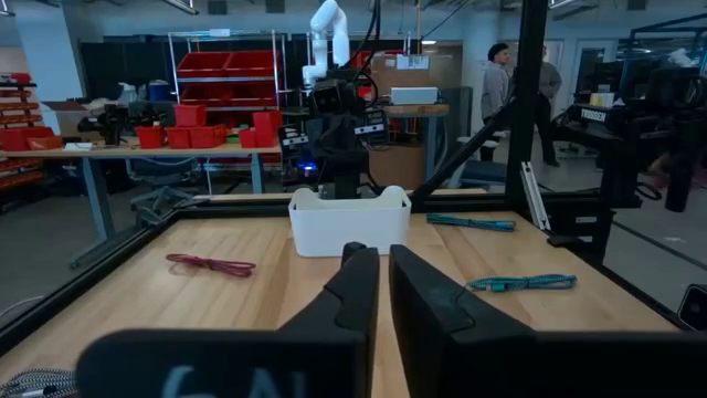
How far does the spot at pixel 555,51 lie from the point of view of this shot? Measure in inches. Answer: ~188.1in
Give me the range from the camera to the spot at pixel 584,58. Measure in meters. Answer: ~4.770m
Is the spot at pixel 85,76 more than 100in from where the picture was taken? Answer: Yes
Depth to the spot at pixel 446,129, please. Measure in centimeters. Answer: ~267.3cm
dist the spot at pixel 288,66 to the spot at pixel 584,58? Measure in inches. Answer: ~154.8in
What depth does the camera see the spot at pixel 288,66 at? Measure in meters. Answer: ~4.273m
